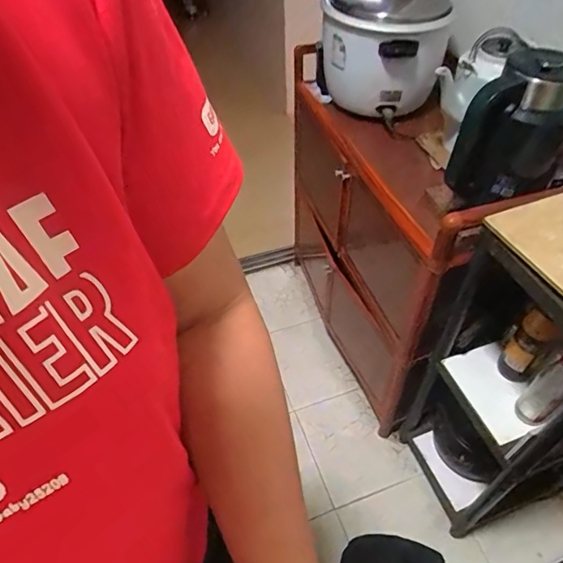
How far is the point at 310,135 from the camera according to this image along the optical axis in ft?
4.193

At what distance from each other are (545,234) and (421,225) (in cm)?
22.0

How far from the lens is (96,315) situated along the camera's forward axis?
7.10 inches

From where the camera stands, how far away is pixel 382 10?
1.008 m

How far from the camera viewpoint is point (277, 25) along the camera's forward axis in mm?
2359

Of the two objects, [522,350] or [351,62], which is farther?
[351,62]

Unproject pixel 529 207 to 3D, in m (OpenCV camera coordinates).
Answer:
(0.378, -0.113, 0.697)

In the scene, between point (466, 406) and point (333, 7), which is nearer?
point (466, 406)

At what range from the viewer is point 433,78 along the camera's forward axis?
1048 mm

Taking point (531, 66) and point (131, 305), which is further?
point (531, 66)

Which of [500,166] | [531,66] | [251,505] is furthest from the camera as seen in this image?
[500,166]

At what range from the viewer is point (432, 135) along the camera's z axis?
3.653ft

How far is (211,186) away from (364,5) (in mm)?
984

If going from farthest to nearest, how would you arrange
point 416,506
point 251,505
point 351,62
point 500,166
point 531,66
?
point 416,506 → point 351,62 → point 500,166 → point 531,66 → point 251,505

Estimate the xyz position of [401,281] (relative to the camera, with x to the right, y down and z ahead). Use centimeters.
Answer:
(26.1, 0.2, 99.9)

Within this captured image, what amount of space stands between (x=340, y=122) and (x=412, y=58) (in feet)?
0.778

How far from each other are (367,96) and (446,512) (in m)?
1.043

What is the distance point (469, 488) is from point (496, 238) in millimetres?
742

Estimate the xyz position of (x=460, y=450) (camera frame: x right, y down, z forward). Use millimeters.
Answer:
(425, 401, 1063)

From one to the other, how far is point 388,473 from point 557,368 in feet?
1.969

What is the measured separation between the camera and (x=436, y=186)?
92.2 centimetres

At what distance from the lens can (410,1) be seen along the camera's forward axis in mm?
1146

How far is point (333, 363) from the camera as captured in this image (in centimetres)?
149.1
